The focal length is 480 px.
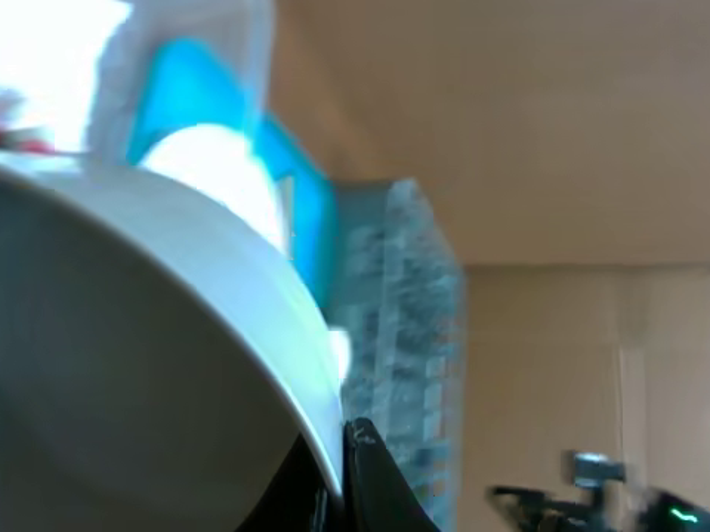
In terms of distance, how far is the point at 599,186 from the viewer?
829mm

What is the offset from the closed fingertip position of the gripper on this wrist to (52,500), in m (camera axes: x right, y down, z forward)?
(-0.076, 0.028, 0.028)

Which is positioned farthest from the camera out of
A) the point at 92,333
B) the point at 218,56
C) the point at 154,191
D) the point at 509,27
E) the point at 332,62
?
the point at 332,62

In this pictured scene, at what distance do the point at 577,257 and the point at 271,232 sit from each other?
886 mm

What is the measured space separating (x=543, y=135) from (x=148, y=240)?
0.749 meters

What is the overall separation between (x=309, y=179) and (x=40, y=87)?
13.79 inches

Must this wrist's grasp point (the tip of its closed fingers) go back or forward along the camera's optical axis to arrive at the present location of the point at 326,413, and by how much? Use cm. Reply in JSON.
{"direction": "back", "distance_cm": 2.0}

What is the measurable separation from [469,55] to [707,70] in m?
0.273

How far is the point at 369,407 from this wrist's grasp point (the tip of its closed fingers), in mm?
436

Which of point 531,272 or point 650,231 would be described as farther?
point 531,272

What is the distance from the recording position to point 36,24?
0.229 metres

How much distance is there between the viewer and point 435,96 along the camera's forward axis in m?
0.672

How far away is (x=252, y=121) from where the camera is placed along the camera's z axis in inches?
17.41

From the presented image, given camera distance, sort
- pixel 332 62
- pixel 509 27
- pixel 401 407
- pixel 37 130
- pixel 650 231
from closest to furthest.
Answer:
pixel 37 130 → pixel 509 27 → pixel 332 62 → pixel 401 407 → pixel 650 231

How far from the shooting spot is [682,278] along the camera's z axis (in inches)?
44.42

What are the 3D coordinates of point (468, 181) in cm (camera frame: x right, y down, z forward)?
(20.3, -15.3, 87.0)

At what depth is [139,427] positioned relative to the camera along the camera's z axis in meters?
0.127

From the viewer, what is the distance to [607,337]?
1.140 m

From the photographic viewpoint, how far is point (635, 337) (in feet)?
3.673

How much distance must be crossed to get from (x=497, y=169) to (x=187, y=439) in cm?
78.1

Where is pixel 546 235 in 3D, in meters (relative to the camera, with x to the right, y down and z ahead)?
(0.408, -0.065, 1.033)

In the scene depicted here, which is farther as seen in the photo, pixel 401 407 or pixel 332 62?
pixel 401 407

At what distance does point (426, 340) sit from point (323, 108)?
1.631 ft

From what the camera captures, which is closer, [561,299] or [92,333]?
[92,333]

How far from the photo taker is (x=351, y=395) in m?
0.525

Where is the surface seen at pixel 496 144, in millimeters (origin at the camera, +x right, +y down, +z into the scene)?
(220, -190, 754)

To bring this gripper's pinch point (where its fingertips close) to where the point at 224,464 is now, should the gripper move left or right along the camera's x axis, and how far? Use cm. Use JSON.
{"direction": "left", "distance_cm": 3.1}
